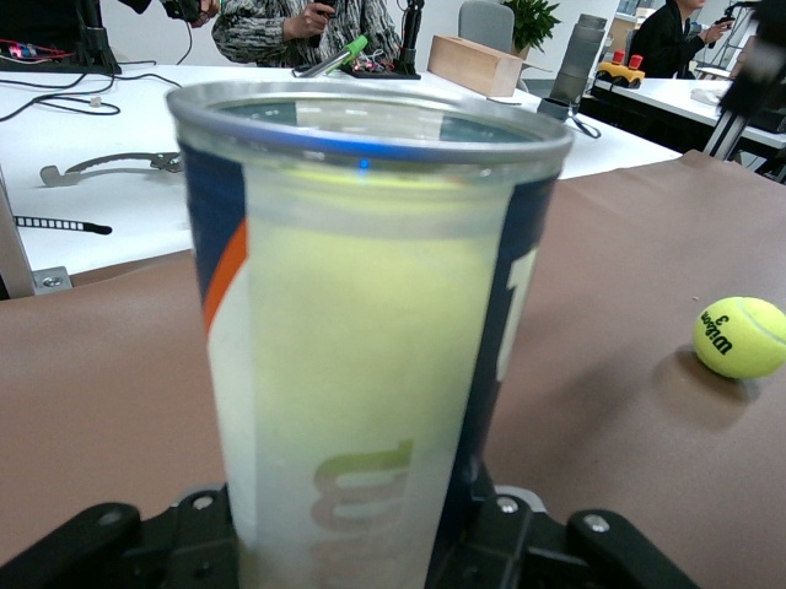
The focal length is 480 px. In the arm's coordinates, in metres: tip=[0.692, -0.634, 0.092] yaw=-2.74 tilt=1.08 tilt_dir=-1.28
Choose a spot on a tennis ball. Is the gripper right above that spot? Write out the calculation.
Tennis ball: pixel (741, 330)
Going straight down, the gripper lands: below the image
Gap right in the image: about 0.285 m
Gap up in the image: about 0.181 m
Image right, in the arm's axes = (cos(yaw), sin(yaw)) = (cos(-2.74), sin(-2.74)) = (-0.920, -0.391)
Image up, in the arm's axes = (-sin(yaw), cos(yaw)) = (0.391, -0.920)
Move = gap right * image right + gap up * image up = 0.285 * (-0.920, -0.391) + 0.181 * (0.391, -0.920) = (-0.191, -0.278) m
Goal = tip + move = (0.692, -0.634) + (-0.191, -0.278) = (0.501, -0.912) m
Distance to move = sqrt((-0.191)^2 + (-0.278)^2) = 0.337 m
Lined up (within 0.02 m)? 0.337 >= 0.02, so no
